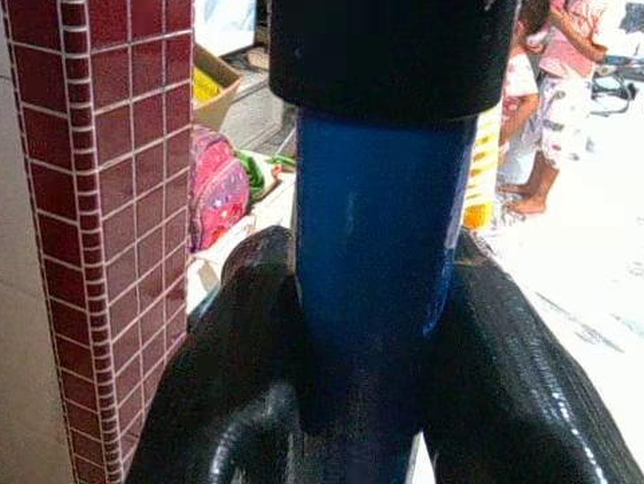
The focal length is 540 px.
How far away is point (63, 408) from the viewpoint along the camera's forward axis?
0.624 meters

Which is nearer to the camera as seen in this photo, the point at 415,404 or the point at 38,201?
the point at 415,404

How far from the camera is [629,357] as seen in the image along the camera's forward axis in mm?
1344

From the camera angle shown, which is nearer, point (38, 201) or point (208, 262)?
point (38, 201)

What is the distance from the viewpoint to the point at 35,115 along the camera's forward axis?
431 mm

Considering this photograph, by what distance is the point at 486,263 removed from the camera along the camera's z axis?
2.97 inches

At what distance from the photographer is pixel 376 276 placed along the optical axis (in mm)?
63

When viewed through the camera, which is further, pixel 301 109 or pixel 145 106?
pixel 145 106

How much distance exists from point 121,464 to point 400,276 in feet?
2.279

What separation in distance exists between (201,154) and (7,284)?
14.00 inches

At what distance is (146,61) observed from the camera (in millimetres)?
470

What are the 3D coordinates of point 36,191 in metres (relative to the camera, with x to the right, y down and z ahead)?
(-0.253, -0.045, 0.471)

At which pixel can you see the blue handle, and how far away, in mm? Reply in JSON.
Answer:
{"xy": [375, 295], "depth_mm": 64}

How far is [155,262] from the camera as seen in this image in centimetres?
59.1

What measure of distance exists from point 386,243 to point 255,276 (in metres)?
0.019

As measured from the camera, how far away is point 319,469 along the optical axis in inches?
3.36

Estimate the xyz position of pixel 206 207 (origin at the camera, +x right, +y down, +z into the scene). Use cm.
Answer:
(-17.7, -5.4, 82.4)

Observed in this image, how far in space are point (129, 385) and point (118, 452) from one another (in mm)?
90
